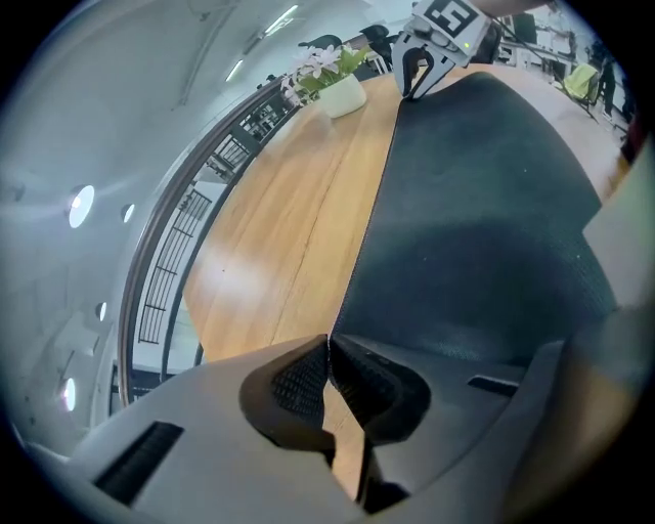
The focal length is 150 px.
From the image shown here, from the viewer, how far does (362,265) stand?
0.410ft

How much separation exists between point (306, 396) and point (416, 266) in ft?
0.40

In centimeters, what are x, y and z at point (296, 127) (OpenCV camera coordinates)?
(-11.3, -46.7, 44.6)

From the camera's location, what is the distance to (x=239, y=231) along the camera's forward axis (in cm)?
28.8

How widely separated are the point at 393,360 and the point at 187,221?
603.1 centimetres

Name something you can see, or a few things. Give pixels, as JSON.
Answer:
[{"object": "vase", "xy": [339, 91]}]

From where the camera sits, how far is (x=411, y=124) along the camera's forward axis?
161mm

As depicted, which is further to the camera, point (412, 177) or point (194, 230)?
point (194, 230)

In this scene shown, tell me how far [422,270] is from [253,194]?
1.237ft

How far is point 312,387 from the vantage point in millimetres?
81

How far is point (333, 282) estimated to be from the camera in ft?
0.44

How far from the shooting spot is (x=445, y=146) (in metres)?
0.12

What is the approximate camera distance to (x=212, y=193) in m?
3.86

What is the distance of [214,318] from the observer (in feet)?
0.73

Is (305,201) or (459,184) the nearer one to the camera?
(459,184)

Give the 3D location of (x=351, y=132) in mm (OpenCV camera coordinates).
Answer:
(42, -228, 232)

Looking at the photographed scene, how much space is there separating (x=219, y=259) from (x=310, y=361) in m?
0.32

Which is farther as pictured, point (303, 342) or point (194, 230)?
point (194, 230)
